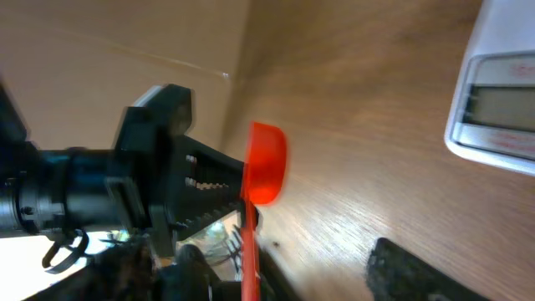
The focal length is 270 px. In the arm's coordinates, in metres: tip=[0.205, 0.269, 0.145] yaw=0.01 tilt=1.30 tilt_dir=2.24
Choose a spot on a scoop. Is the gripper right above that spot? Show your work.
Scoop: at (264, 171)
Going straight down, the gripper lands at: (516, 262)
Error right in the image ≈ -0.051 m
Error up in the image ≈ 0.051 m
Image right, in the arm's axes = (cos(yaw), sin(yaw)) = (cos(0.01), sin(0.01)) = (1.000, 0.010)
Image up, in the arm's axes = (-sin(yaw), cos(yaw)) = (-0.010, 1.000)
Move = error right × image right + error up × image up = -0.051 × (1.000, 0.010) + 0.051 × (-0.010, 1.000) = (-0.052, 0.050) m
New position = tip + move = (0.205, 0.269) + (-0.052, 0.050) = (0.153, 0.319) m
Length of the move = √((-0.052)² + 0.050²) = 0.072 m
Lined up (within 0.02 m)? 0.072 ≥ 0.02, so no
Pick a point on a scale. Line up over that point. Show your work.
Scale: at (489, 136)
Going straight down, the gripper lands at: (516, 262)
Error right in the image ≈ 0.018 m, ignoring height (the point only appears left of the landing spot because of the viewpoint)
Error up in the image ≈ 0.068 m
Image right, in the arm's axes = (cos(yaw), sin(yaw)) = (cos(0.01), sin(0.01)) = (1.000, 0.010)
Image up, in the arm's axes = (-sin(yaw), cos(yaw)) = (-0.010, 1.000)
Move = error right × image right + error up × image up = 0.018 × (1.000, 0.010) + 0.068 × (-0.010, 1.000) = (0.017, 0.068) m
New position = tip + move = (0.205, 0.269) + (0.017, 0.068) = (0.222, 0.337) m
Length of the move = √(0.017² + 0.068²) = 0.070 m
Already lined up (within 0.02 m)? 0.070 ≥ 0.02, so no
